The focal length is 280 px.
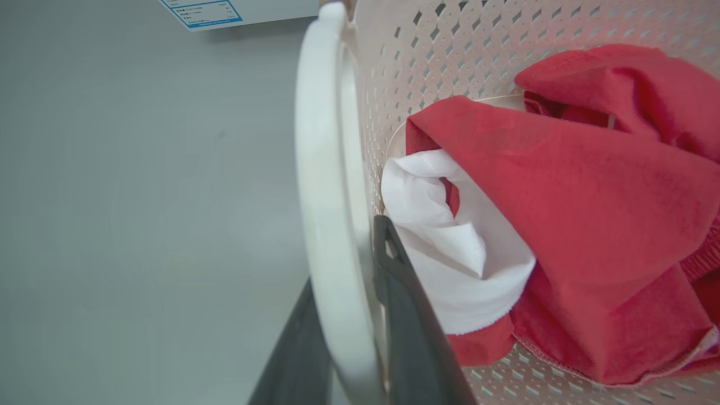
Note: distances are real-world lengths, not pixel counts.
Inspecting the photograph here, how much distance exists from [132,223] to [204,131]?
0.385 ft

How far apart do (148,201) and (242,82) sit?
0.513 ft

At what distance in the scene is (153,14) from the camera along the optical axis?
0.289 m

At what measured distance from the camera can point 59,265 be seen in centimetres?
26.0

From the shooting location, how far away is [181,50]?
0.966 feet

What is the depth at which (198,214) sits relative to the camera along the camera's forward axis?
0.264m

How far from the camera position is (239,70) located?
0.291m

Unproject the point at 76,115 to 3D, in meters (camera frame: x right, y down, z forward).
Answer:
(-0.320, -0.112, 0.288)

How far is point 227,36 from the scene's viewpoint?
29.6cm

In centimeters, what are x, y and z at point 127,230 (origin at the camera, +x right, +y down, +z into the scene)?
(-23.3, 1.5, 26.4)

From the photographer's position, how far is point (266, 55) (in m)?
0.288

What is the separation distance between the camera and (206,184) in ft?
0.890

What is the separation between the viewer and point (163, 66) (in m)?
0.294

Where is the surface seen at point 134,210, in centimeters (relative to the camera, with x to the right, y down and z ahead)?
(-23.1, -0.4, 27.0)

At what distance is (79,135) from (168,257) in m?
0.185

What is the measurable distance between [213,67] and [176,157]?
0.352ft

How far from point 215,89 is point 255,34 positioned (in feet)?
0.249
